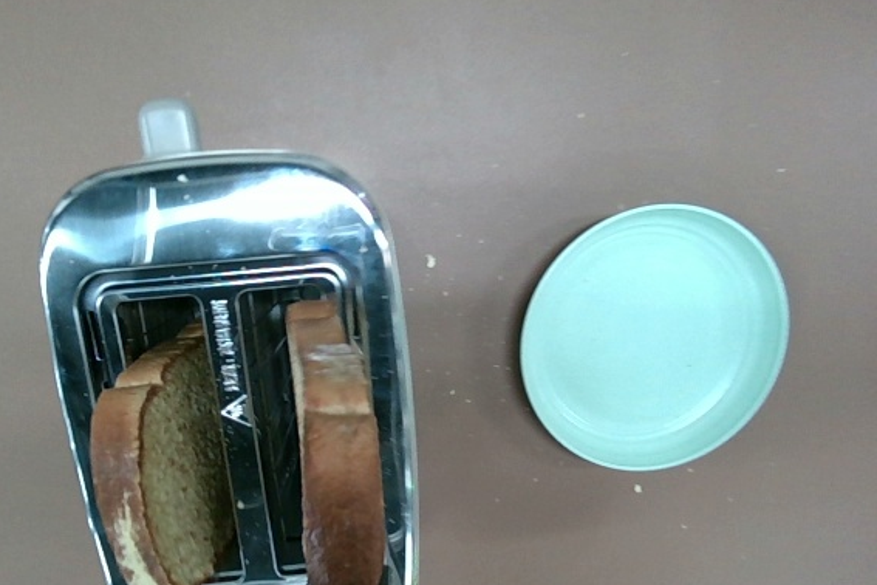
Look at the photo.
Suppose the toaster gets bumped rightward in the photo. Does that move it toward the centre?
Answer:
Yes.
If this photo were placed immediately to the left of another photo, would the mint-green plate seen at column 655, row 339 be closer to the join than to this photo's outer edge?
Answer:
Yes.
